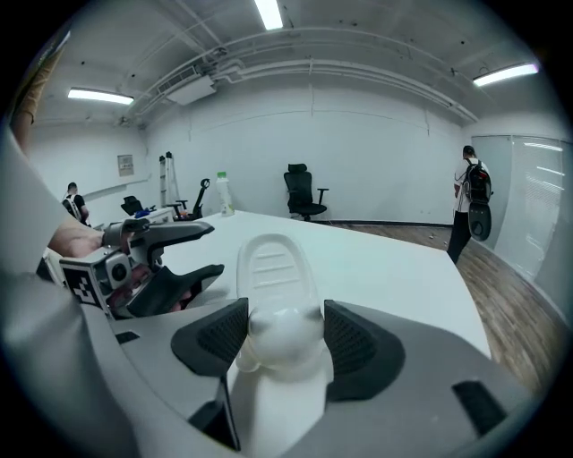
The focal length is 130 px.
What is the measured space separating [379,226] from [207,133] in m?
3.998

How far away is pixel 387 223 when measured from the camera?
2.452 meters

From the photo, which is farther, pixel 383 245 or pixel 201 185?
pixel 201 185

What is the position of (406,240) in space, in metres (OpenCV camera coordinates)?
(2.044, 0.117, 1.887)

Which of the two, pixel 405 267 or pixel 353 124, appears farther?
pixel 353 124

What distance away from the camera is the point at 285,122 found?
2.004m

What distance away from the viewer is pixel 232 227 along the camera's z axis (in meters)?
0.456

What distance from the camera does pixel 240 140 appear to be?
2184 mm

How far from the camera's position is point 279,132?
2.079m

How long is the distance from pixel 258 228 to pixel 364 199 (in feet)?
8.437

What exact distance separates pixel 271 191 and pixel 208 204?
58.86 inches

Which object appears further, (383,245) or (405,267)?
(383,245)

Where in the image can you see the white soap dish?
(274, 264)

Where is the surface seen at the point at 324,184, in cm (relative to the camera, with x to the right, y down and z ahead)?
(68.3, -89.2, 234.7)

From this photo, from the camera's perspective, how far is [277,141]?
2144 millimetres

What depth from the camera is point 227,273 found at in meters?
0.240

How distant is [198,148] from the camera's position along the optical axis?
2.274 meters

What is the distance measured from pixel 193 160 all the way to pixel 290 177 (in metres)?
2.185
